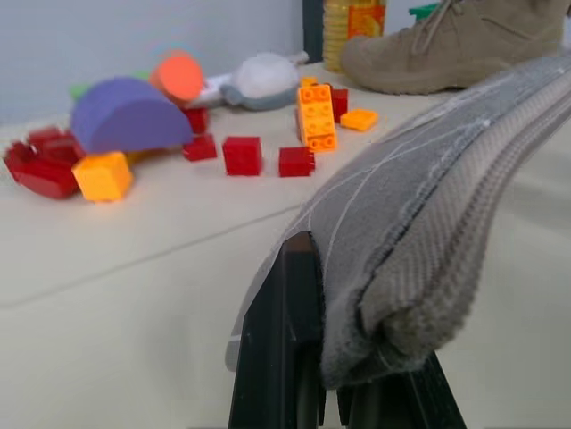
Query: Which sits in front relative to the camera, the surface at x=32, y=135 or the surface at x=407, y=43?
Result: the surface at x=32, y=135
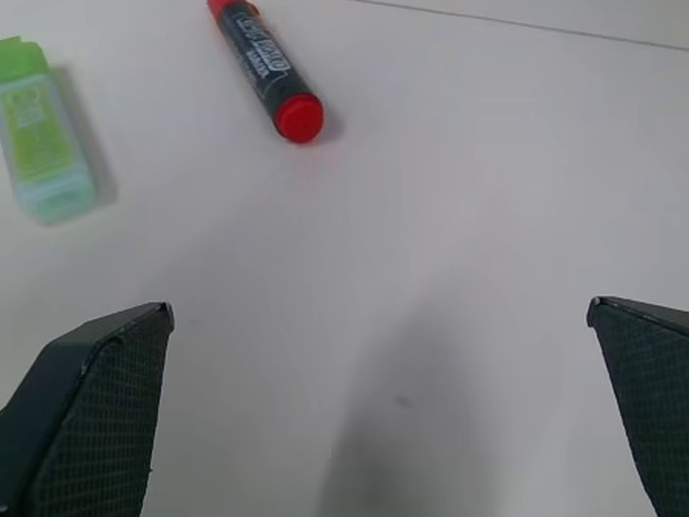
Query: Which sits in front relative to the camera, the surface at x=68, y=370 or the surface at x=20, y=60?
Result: the surface at x=68, y=370
